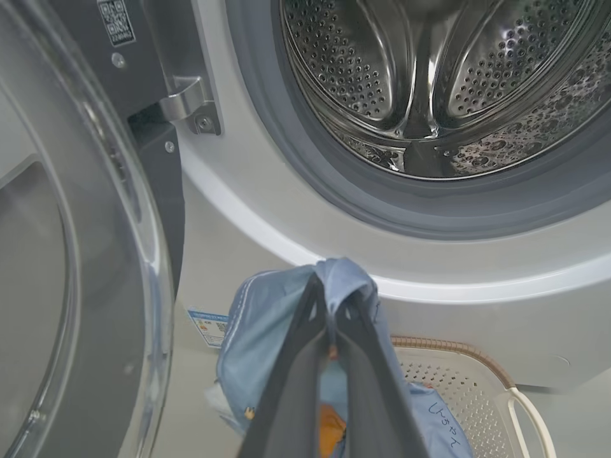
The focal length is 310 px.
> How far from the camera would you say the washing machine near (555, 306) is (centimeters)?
29.4 centimeters.
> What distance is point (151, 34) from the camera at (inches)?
7.2 inches.
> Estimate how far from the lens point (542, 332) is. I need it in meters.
0.331 meters.
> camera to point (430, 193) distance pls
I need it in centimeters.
28.5 centimeters.
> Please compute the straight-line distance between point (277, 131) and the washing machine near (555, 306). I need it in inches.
12.6 inches.
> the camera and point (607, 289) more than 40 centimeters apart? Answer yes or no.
No.
